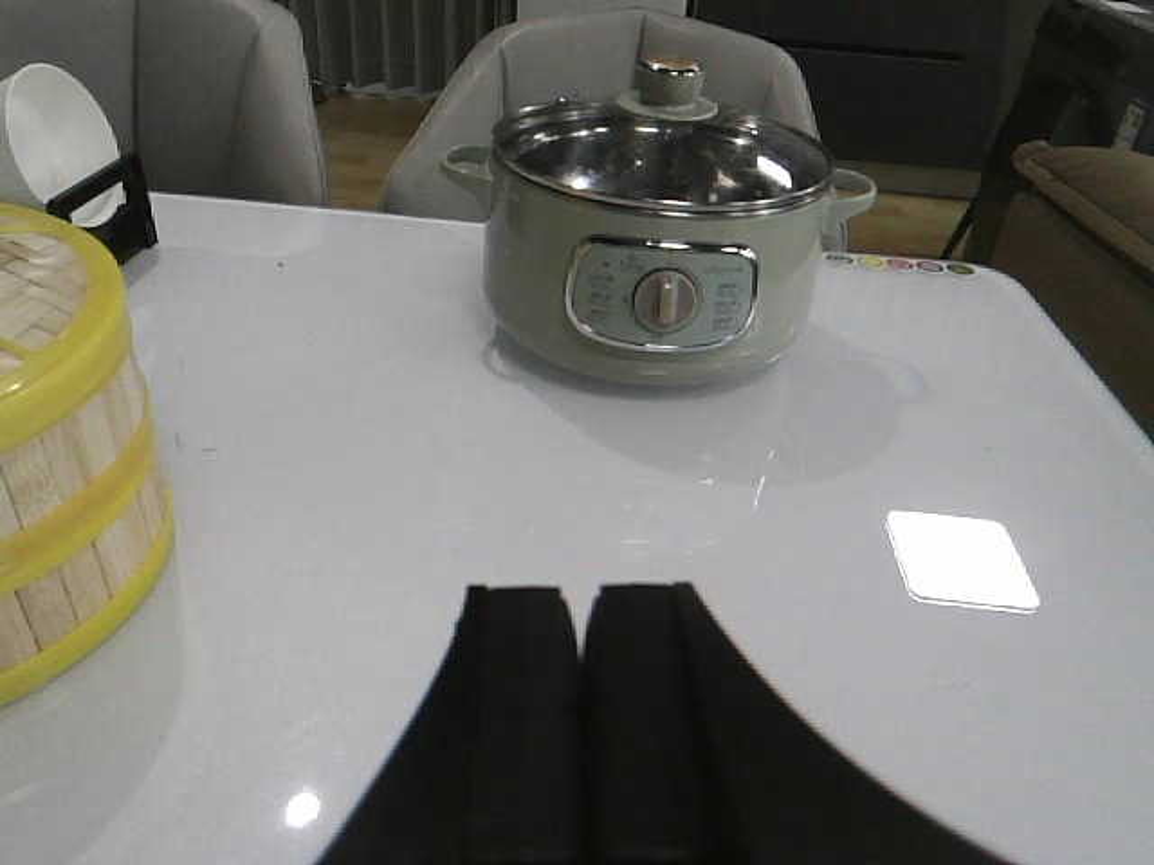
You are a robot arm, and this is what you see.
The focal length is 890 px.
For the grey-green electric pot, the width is 24.8 cm.
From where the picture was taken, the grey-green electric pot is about 52.6 cm away.
